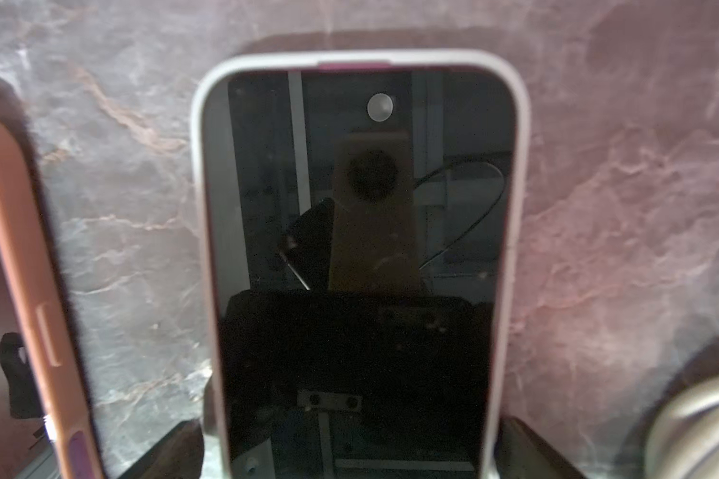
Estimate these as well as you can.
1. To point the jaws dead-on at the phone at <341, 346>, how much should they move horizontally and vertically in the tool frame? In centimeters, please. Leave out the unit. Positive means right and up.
[-0.1, +2.9]
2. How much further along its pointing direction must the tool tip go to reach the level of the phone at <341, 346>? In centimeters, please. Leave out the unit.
0.5
